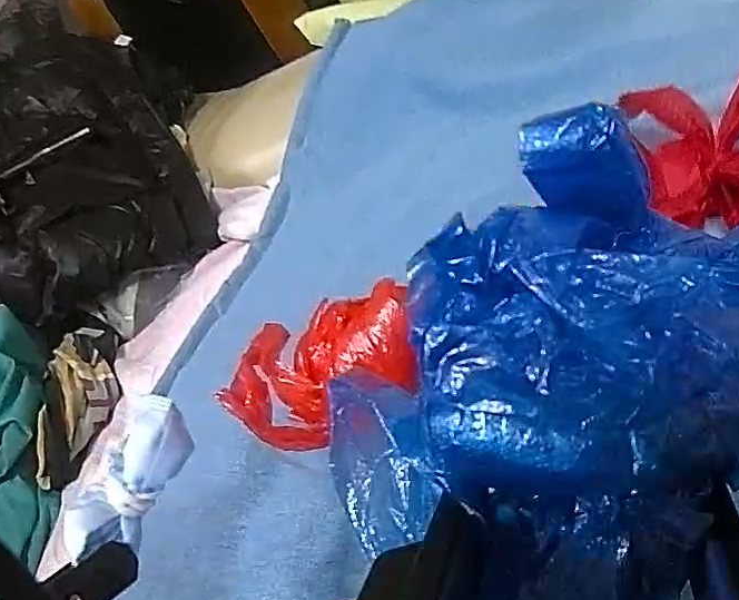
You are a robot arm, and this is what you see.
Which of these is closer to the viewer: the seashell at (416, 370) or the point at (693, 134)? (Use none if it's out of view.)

none

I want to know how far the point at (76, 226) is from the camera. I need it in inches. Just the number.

27.7

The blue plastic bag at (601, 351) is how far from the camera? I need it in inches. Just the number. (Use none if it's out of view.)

3.7

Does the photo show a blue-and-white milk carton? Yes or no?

No

